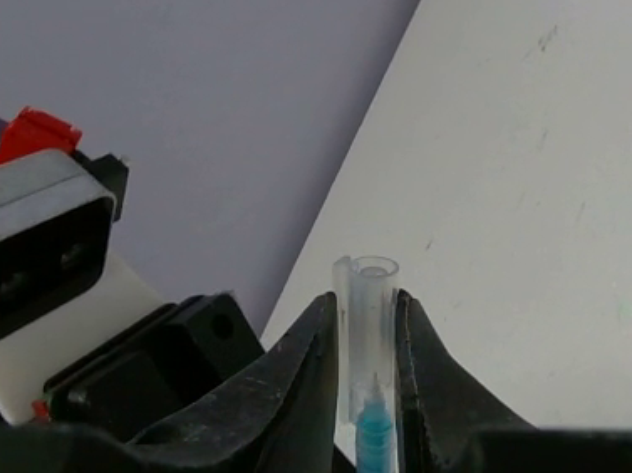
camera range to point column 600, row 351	425 mm
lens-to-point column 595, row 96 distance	507 mm
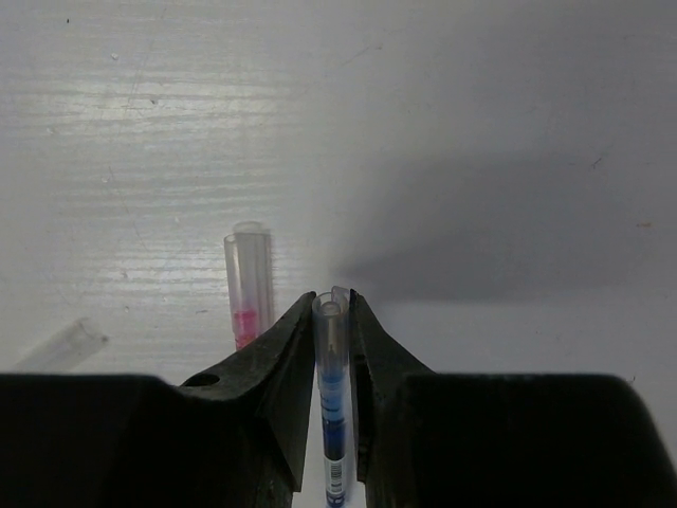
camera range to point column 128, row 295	170 mm
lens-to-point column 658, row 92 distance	135 mm
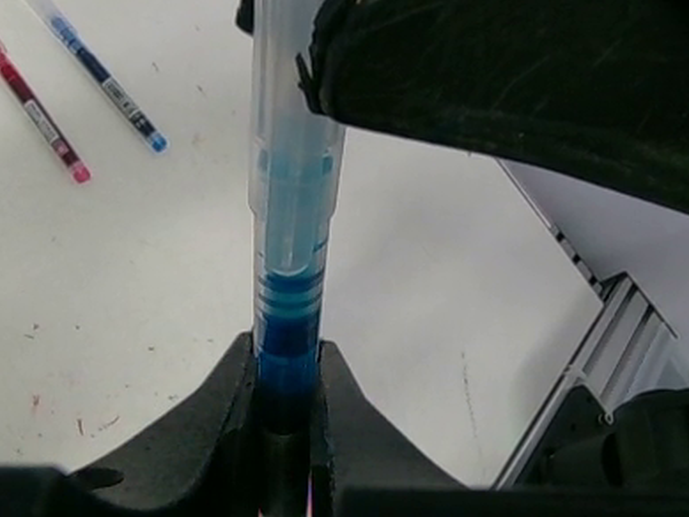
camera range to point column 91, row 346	392 mm
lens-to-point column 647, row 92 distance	80 mm
